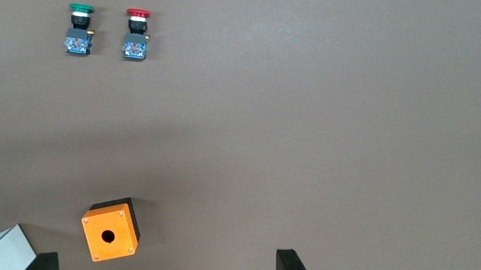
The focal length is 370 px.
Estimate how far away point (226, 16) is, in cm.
60.5
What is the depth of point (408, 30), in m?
0.60
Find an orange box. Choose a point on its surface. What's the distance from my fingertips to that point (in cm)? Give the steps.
Where the fingertips would meet: at (168, 257), depth ≈ 16.4 cm
Orange box: at (109, 223), depth ≈ 59.4 cm
Ahead = object depth - fingertip depth = 59.4 - 16.4 = 43.0 cm
Right of the fingertips ≈ -12.4 cm
Down from the fingertips ≈ 10.3 cm
Straight-line distance = √(ahead² + right² + down²) = √(43.0² + (-12.4)² + 10.3²) = 45.9 cm
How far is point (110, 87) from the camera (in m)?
0.62
